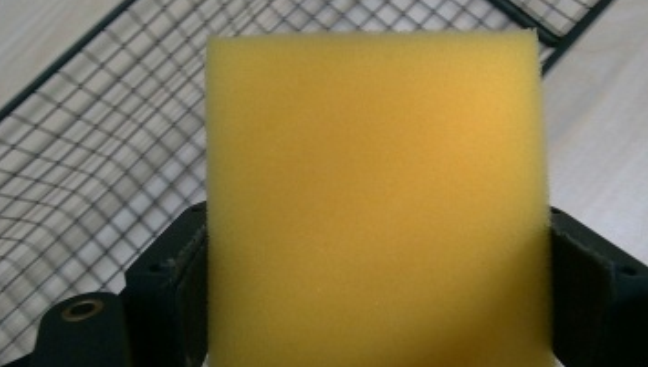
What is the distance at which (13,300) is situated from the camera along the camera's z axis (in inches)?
8.80

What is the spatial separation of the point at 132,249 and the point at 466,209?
0.672 feet

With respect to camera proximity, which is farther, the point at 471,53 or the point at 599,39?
the point at 599,39

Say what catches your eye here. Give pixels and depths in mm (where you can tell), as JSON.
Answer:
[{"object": "wire basket", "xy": [64, 168]}, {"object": "yellow sponge", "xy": [376, 223], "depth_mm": 75}]

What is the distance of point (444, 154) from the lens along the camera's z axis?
0.076 m

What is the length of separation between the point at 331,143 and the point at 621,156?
0.216 meters

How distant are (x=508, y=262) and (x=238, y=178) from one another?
0.179 feet

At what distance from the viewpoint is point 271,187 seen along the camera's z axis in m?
0.076

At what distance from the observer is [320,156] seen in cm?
7.6

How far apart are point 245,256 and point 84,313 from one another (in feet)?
0.091

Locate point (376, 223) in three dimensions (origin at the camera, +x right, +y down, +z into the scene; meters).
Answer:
(0.010, 0.008, 0.075)

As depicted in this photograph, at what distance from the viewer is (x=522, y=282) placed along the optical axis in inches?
2.97

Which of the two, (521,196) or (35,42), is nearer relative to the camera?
(521,196)

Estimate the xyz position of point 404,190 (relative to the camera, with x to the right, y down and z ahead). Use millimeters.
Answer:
(15, 1, 75)

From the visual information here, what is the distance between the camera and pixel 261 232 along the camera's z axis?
2.97 inches

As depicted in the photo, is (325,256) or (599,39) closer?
(325,256)

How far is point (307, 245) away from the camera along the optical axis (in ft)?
0.246

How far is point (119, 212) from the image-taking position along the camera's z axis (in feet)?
0.753
